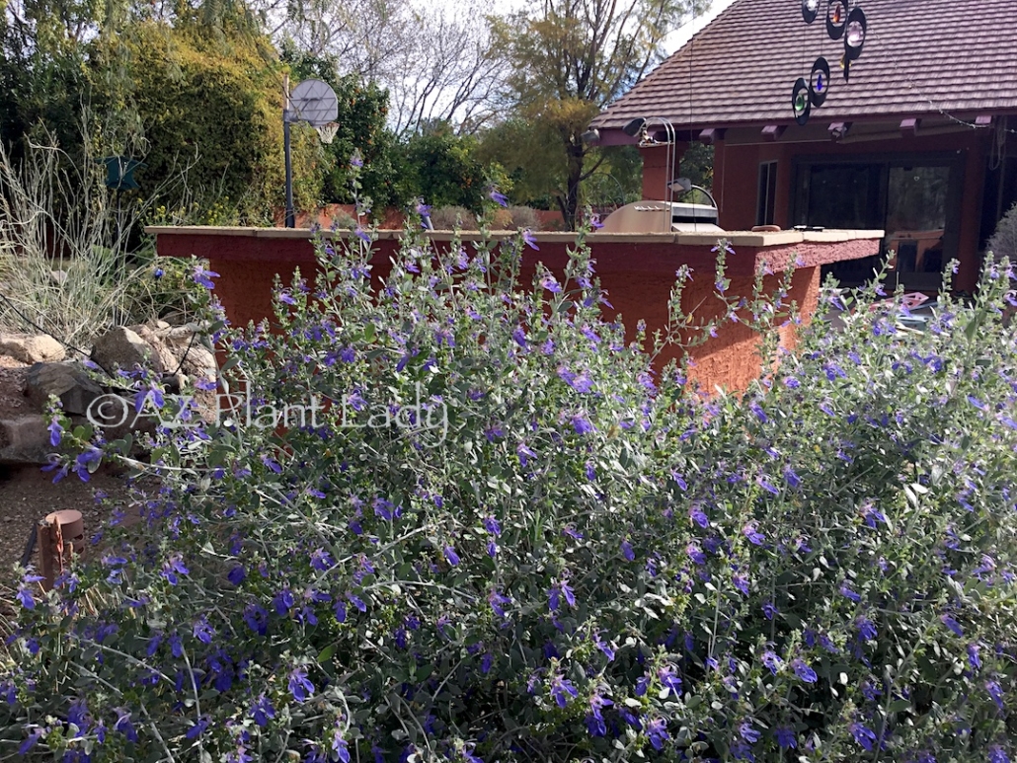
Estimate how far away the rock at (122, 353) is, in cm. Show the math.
Opposite edges: (90, 355), (158, 356)
Physical size ≈ 32.5 cm
Apparent size = √((158 − 90)² + (356 − 355)²) = 68 px
Focal length ≈ 910 px
Depth = focal length × physical size / apparent size = 910 × 32.5 / 68 = 434.9 cm
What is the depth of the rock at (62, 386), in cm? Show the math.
Opposite edges: (25, 376), (104, 392)
Physical size ≈ 37.1 cm
Apparent size = √((104 − 25)² + (392 − 376)²) = 81 px
Depth = focal length × physical size / apparent size = 910 × 37.1 / 81 = 416.8 cm
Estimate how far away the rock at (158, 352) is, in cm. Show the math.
Opposite edges: (143, 324), (174, 373)
Physical size ≈ 29.3 cm
Apparent size = √((174 − 143)² + (373 − 324)²) = 58 px
Depth = focal length × physical size / apparent size = 910 × 29.3 / 58 = 459.7 cm
